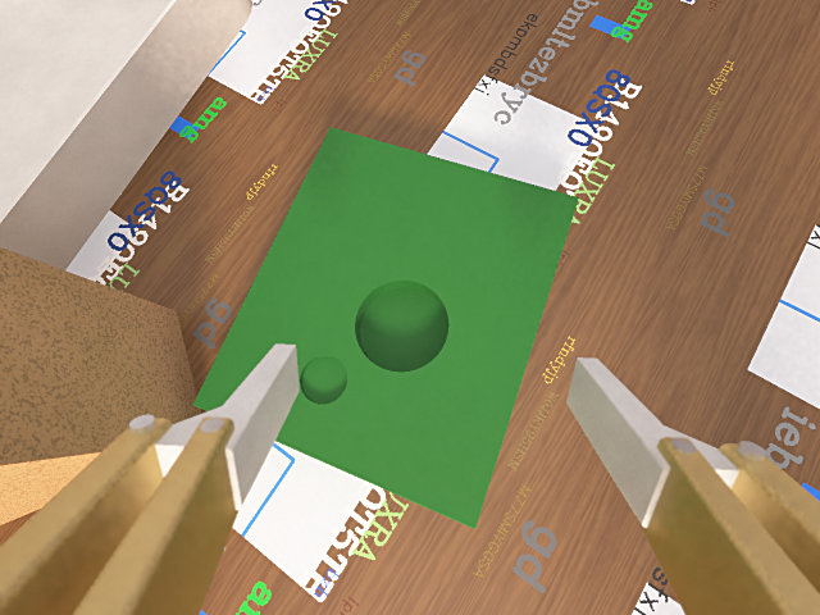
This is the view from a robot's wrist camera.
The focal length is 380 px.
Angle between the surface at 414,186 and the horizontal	0 deg
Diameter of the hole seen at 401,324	0.05 meters
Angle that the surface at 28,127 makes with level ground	0 deg
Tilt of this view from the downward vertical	15 deg
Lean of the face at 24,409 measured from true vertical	0 deg
